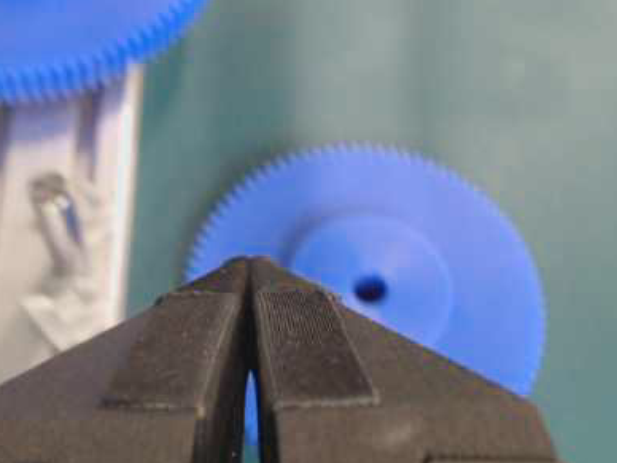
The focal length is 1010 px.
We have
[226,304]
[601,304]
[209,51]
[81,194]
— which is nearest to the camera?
[226,304]

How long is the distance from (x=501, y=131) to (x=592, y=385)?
108 millimetres

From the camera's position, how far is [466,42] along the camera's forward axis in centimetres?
42.6

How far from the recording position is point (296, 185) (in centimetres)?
37.2

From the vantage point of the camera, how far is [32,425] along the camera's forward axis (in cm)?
9.2

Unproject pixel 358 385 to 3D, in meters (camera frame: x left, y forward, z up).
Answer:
(-0.005, 0.103, -0.016)

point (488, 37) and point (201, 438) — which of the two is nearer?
point (201, 438)

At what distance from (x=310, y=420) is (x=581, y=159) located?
332 millimetres

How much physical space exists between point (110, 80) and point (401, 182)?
113 mm

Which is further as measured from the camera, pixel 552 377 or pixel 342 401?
pixel 552 377

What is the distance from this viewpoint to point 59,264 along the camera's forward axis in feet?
1.064

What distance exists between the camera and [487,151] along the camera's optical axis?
0.403 m

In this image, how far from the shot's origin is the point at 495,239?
0.369 m

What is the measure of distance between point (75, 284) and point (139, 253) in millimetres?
46

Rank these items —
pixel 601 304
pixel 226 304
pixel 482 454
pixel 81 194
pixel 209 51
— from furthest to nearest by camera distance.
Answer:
pixel 209 51 > pixel 601 304 > pixel 81 194 > pixel 226 304 > pixel 482 454

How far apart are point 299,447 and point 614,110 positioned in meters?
0.354

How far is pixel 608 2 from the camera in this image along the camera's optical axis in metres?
0.442

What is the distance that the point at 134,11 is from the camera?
0.356m

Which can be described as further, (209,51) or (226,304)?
(209,51)

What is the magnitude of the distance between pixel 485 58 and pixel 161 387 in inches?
13.53

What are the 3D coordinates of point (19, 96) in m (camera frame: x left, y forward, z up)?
(0.100, 0.349, 0.047)

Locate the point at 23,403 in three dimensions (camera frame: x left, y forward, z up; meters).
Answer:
(0.028, 0.097, -0.017)

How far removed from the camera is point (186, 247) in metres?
0.373
